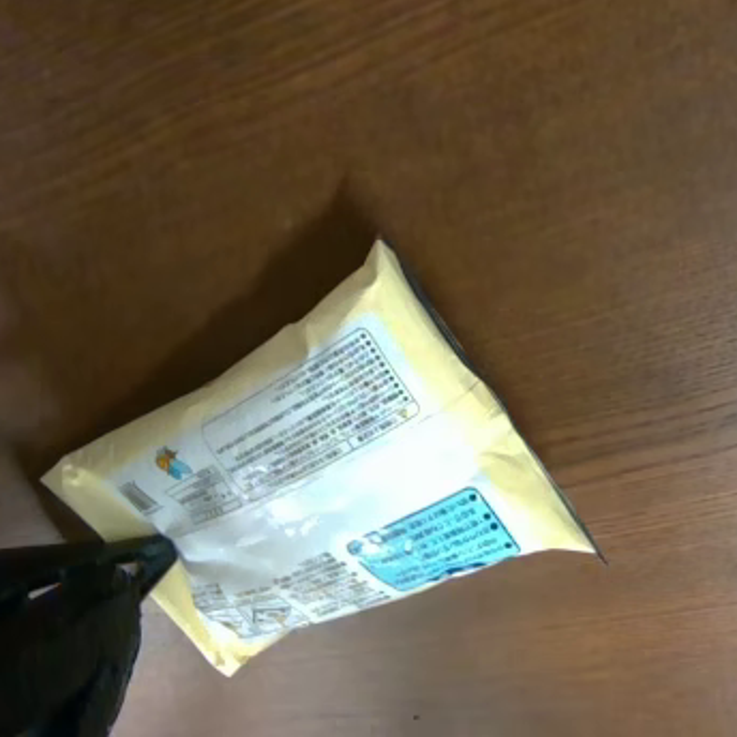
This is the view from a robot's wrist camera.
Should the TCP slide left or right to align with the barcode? left
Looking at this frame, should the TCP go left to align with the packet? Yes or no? Yes.
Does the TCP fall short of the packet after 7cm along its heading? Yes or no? Yes.
